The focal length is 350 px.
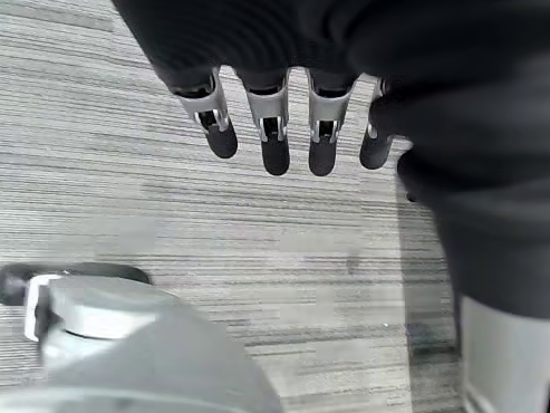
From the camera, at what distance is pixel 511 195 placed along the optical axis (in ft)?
0.189

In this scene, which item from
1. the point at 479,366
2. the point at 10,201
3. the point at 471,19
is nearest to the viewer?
the point at 471,19

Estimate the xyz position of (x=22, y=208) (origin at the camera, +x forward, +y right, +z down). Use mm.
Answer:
(535, -360, 4)

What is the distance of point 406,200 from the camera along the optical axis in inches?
27.92

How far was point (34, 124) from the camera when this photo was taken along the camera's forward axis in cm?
56.1

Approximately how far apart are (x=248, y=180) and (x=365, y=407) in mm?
464

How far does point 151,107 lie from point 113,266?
0.263 meters

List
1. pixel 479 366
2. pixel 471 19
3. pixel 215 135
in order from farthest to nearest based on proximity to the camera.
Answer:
pixel 215 135 > pixel 479 366 > pixel 471 19

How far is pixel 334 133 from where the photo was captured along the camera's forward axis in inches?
6.38

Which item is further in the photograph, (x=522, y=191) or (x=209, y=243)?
(x=209, y=243)

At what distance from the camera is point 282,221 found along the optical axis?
628mm

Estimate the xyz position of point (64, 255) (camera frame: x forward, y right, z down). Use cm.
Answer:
(53.4, -30.5, 7.2)

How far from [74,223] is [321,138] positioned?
49.9 centimetres

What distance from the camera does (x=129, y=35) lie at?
0.618 metres

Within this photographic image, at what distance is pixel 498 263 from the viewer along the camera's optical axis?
0.220ft

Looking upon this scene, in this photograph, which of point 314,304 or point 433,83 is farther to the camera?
point 314,304

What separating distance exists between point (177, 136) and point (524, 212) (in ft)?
1.956

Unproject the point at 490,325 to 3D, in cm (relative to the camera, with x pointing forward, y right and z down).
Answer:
(7.5, 4.9, 2.7)

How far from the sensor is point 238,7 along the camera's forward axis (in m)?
0.071

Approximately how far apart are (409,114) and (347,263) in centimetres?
60.4

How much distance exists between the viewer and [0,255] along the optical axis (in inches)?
20.40

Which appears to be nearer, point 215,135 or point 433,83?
point 433,83

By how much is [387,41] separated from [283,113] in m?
0.090
